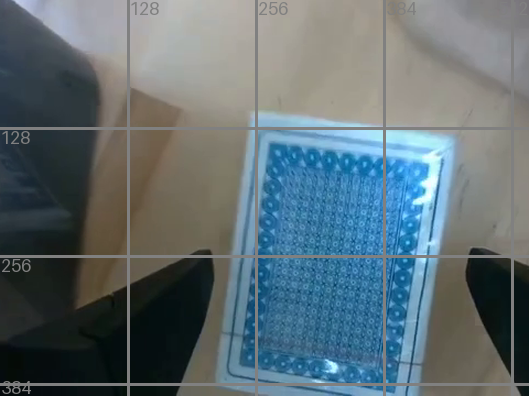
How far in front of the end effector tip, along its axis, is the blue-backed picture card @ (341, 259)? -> ~5 mm
